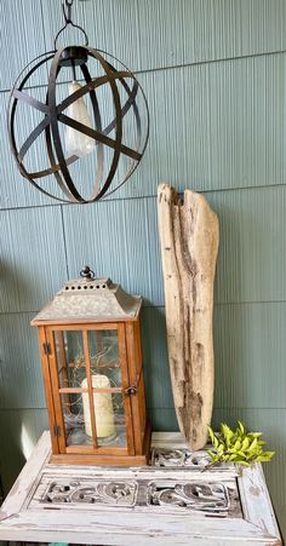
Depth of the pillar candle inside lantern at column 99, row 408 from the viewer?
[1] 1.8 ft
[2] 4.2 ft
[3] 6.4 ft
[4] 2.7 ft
[2] 4.2 ft
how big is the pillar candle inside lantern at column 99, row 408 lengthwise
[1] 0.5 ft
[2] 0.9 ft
[1] 0.5 ft
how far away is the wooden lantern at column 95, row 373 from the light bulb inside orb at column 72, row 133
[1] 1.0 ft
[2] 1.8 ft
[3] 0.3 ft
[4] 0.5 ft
[2] 1.8 ft
